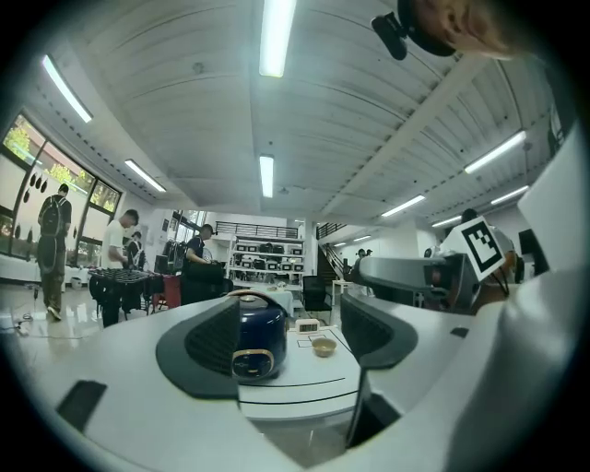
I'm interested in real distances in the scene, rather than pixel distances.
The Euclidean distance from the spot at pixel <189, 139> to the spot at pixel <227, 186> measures 1.41 m.
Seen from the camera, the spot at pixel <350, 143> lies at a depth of 1.76 m.
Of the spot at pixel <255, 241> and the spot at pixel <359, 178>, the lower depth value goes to the spot at pixel <359, 178>.
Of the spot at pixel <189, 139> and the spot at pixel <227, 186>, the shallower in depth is the spot at pixel <189, 139>.
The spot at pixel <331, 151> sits 1.97 m from the camera.
